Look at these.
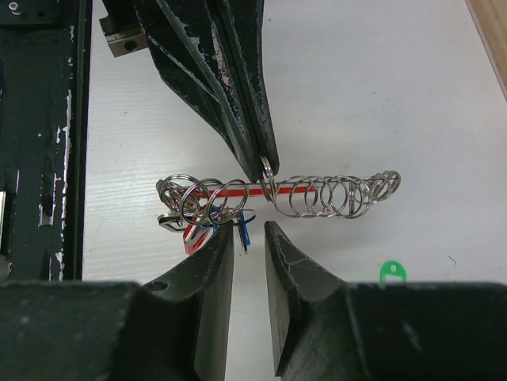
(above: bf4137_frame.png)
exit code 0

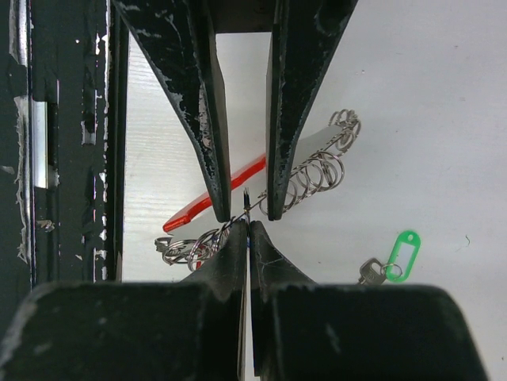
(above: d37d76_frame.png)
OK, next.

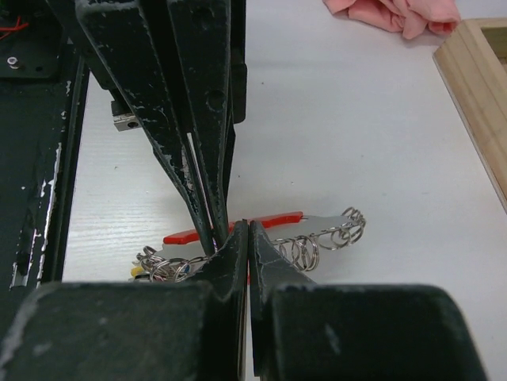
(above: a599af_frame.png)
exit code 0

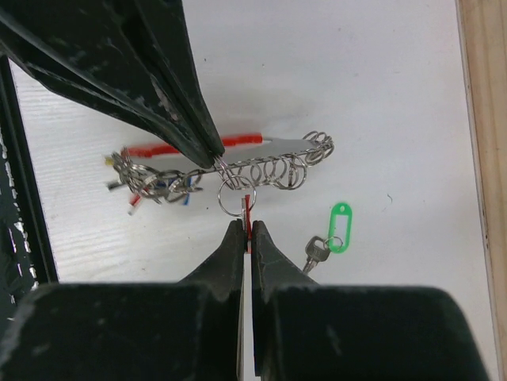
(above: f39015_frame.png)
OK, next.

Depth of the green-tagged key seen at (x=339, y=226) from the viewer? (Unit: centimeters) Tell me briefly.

The depth is 29.6cm.

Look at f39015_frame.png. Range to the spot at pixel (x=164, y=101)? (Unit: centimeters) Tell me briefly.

10.5cm.

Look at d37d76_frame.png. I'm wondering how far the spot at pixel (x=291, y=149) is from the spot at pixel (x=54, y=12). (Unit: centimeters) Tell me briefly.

approx 24.2cm

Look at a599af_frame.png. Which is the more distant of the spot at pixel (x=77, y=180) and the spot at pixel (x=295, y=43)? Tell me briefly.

My answer is the spot at pixel (x=295, y=43).

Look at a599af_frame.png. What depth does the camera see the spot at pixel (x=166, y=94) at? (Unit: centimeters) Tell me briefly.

It's about 12.3cm away.

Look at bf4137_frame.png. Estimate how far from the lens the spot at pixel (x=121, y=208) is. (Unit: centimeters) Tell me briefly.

Maybe 25.3cm.

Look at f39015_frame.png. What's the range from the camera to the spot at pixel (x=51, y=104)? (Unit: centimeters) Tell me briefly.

The spot at pixel (x=51, y=104) sits about 22.9cm away.

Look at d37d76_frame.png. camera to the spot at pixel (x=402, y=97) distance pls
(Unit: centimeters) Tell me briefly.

Depth: 25.6cm.

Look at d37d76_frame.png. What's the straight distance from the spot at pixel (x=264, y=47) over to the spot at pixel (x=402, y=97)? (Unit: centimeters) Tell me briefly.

Just about 12.2cm.

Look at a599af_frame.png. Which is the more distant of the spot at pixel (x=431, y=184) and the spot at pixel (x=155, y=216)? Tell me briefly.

The spot at pixel (x=431, y=184) is the more distant one.

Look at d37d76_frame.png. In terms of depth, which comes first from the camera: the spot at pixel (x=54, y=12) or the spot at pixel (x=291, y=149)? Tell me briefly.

That's the spot at pixel (x=291, y=149).

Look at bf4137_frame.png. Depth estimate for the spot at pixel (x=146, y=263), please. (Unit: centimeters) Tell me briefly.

24.4cm from the camera.

